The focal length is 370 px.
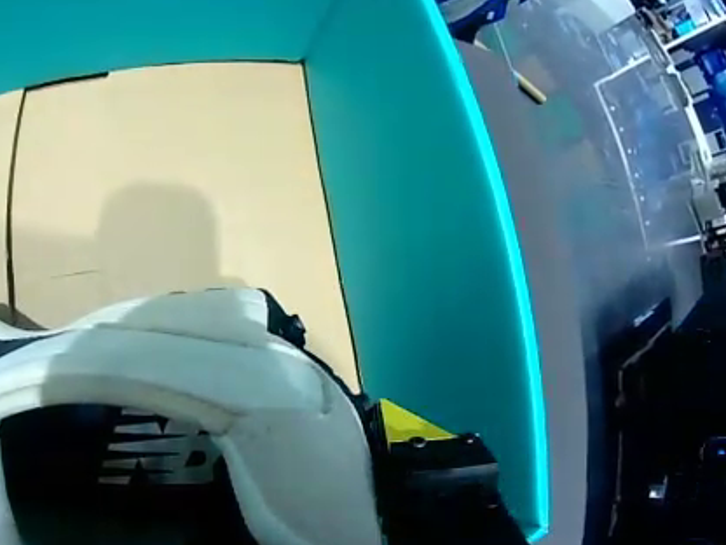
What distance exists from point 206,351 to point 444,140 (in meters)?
0.11

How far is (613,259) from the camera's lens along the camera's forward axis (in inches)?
76.14

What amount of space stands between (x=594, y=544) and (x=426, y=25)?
280.5cm

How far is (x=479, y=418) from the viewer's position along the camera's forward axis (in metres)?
0.13

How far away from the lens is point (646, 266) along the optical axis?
2.22 meters

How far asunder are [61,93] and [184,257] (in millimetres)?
149

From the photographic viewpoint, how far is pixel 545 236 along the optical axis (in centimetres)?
35.2

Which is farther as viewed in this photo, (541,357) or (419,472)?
(541,357)

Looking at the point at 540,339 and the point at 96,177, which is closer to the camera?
the point at 96,177

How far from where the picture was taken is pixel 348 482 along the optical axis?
0.210 ft

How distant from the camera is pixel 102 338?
6.2 centimetres

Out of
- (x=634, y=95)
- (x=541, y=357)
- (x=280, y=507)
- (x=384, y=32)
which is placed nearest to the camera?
(x=280, y=507)

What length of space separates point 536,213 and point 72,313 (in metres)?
0.40

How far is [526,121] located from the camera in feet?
1.23

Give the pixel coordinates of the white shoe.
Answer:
(140, 446)

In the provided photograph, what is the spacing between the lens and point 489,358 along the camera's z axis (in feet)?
0.42

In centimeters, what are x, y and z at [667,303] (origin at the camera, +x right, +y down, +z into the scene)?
(258.7, 25.9, 234.5)

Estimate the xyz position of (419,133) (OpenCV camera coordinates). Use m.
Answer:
(0.024, -0.057, 0.144)
